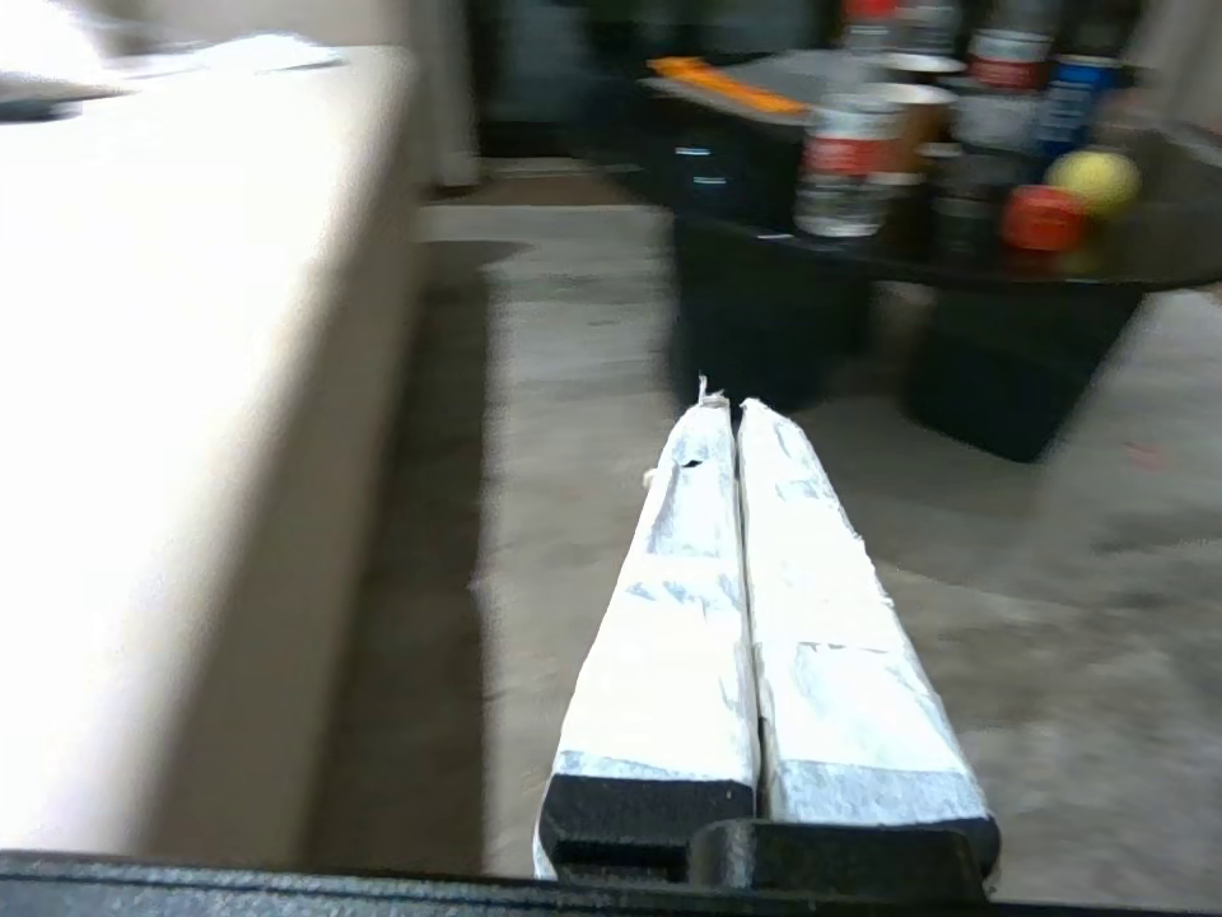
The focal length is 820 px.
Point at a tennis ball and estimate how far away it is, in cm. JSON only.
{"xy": [1096, 173], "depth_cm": 85.5}
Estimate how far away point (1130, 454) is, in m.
1.295
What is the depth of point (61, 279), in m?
0.678
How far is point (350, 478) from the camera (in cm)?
80.7
